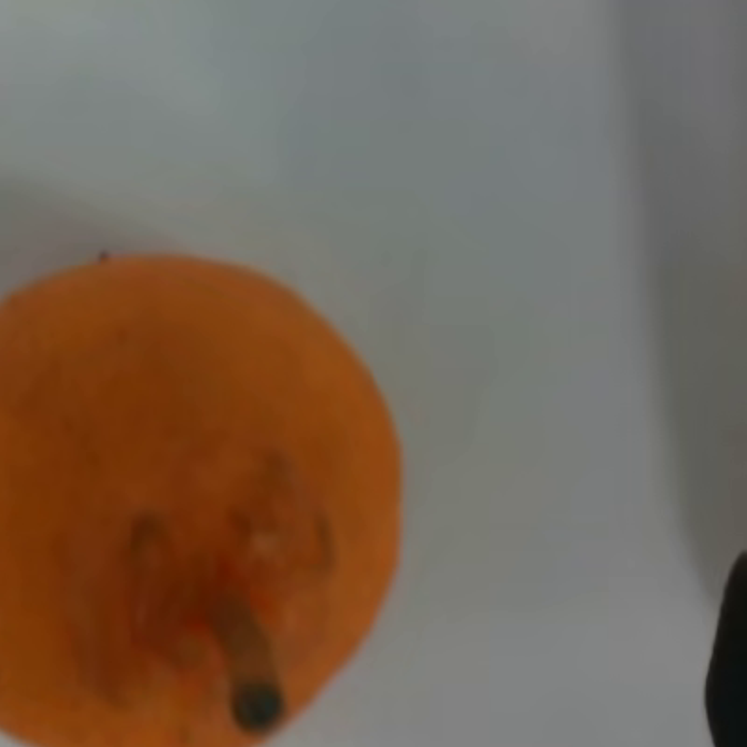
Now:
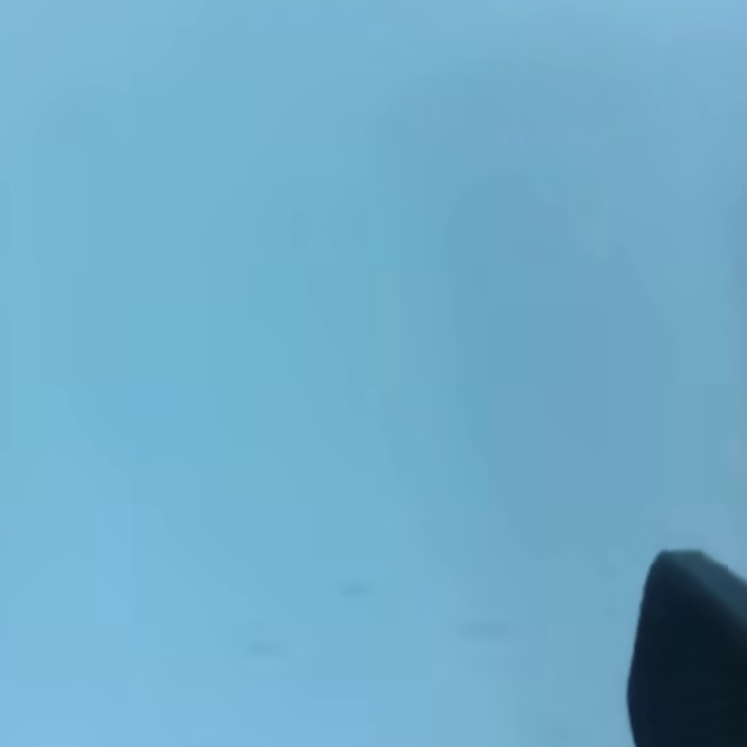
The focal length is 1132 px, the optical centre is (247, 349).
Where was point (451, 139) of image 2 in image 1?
out of view
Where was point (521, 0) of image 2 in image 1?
out of view
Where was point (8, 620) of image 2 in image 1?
out of view
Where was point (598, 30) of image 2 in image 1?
out of view
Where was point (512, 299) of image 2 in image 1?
out of view
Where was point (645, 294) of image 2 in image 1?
out of view
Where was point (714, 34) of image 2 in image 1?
out of view
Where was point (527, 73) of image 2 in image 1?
out of view
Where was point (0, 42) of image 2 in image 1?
out of view
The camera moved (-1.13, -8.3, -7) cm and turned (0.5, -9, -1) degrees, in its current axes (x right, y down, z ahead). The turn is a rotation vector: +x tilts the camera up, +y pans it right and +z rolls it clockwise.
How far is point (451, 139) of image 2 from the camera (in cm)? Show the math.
In image 1: out of view, so can't triangulate
Estimated depth: about 28.1 cm
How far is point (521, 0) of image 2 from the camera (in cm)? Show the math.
In image 1: out of view, so can't triangulate
Estimated depth: about 28.2 cm
